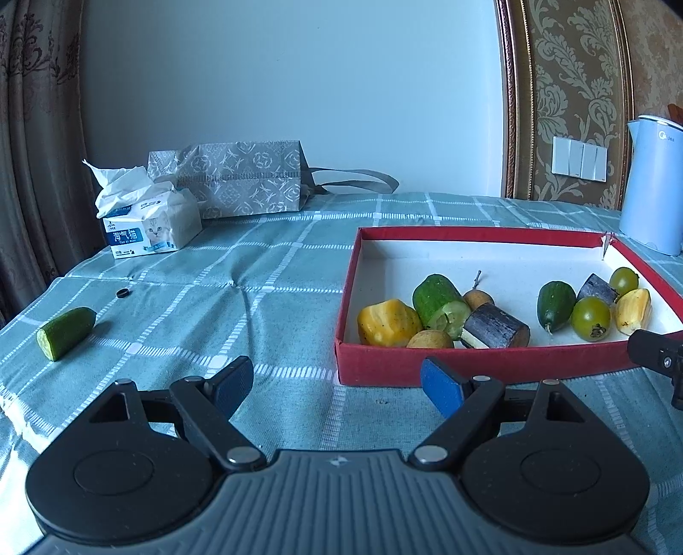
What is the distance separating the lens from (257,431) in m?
0.16

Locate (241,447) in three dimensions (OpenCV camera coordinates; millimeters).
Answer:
(-21, 36, 62)

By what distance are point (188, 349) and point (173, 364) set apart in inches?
0.74

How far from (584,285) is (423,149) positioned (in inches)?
22.54

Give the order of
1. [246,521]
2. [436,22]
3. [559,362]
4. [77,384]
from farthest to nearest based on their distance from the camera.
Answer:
[436,22] → [77,384] → [559,362] → [246,521]

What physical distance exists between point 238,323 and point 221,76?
0.74 metres

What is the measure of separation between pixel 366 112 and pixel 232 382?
0.72 metres

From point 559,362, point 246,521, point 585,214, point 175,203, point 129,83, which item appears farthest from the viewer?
point 129,83

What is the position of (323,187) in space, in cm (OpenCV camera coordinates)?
(-2.8, -19.1, 60.6)

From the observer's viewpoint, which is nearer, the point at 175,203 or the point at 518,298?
the point at 518,298

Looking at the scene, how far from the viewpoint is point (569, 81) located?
47.9 centimetres

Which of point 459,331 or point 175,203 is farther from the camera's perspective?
point 175,203

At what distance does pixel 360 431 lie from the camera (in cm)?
15.9

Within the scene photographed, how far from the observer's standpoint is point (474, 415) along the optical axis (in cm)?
7.4

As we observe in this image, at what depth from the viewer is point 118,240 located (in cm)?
39.9

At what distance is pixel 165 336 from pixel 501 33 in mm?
792

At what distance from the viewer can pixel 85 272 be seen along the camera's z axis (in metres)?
0.38

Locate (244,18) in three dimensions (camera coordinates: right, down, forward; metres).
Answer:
(-0.241, -0.683, 0.579)

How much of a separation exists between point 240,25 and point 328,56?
0.862ft

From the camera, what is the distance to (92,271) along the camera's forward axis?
37.6 centimetres

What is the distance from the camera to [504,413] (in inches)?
3.44

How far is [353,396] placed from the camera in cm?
18.2
